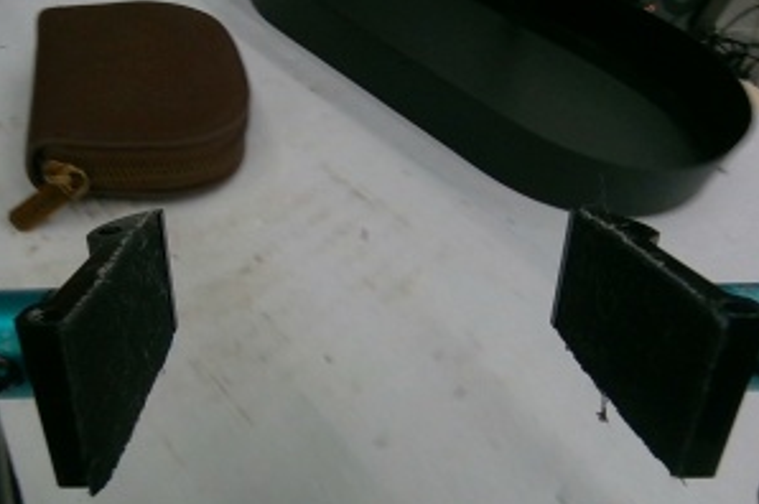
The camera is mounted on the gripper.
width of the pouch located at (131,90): 7.7 centimetres
